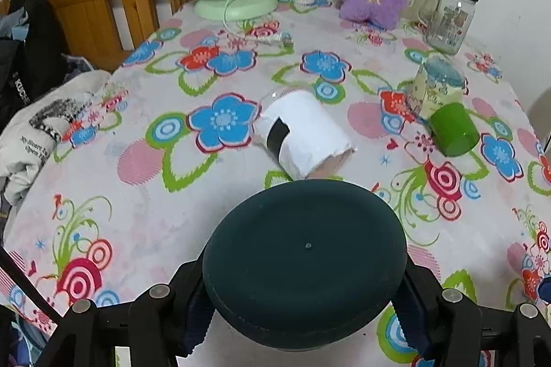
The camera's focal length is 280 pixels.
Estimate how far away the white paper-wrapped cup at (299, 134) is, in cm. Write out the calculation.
Actual size: about 6.0 cm
Opposite edges: (275, 158), (325, 111)
Apparent size = sqrt((325 - 275)^2 + (158 - 111)^2) = 69 px
Depth = focal length * actual size / apparent size = 280 * 6.0 / 69 = 24.3 cm
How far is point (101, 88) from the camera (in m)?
0.338
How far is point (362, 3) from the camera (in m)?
0.478
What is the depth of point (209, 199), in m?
0.253
